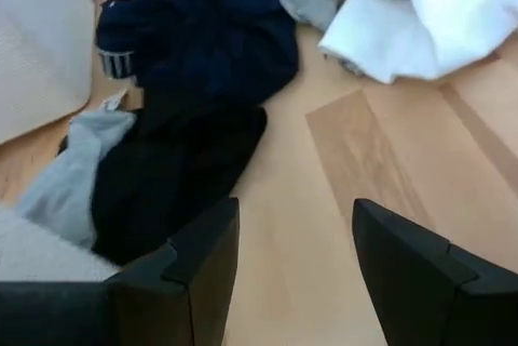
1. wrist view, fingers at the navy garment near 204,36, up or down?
Up
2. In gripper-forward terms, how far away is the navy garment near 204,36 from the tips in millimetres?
213 millimeters
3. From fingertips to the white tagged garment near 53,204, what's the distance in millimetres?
207 millimeters
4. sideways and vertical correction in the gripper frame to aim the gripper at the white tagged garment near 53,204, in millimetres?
159 millimeters to the left and 60 millimeters down
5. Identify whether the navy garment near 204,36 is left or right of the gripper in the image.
Left
